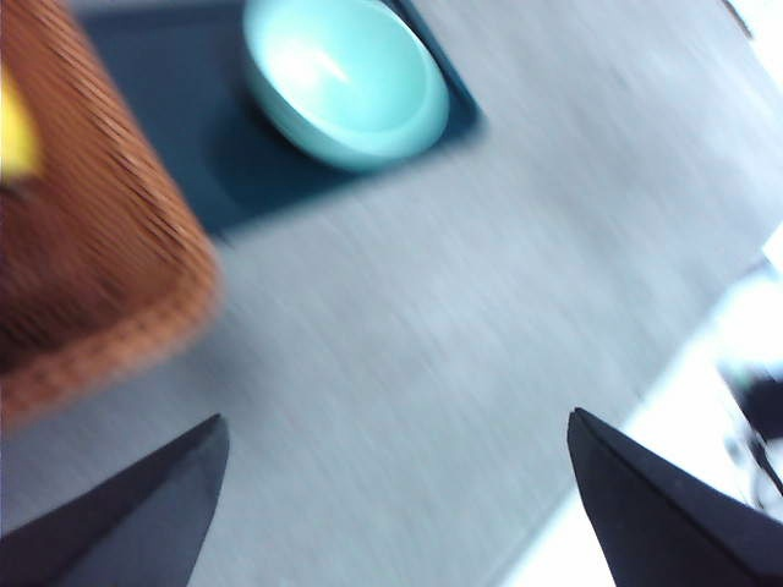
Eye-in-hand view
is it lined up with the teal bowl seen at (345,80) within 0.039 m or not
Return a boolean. False
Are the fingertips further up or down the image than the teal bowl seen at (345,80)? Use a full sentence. In the image, the fingertips appear further down.
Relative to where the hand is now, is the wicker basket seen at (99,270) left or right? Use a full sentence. Relative to my fingers, the wicker basket seen at (99,270) is on my left.
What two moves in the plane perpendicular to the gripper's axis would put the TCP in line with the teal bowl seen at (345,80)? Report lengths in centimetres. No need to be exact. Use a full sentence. In the tool frame, pointing the fingers straight at the teal bowl seen at (345,80) calls for a shift of 4 cm left and 8 cm up.
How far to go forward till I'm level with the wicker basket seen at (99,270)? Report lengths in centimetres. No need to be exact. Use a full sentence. Along where the gripper points, the separation between its tips and the wicker basket seen at (99,270) is 15 cm.
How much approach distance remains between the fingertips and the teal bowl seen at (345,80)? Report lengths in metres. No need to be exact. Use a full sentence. The teal bowl seen at (345,80) lies ahead of the gripper tips, along the gripper axis, by 0.32 m.
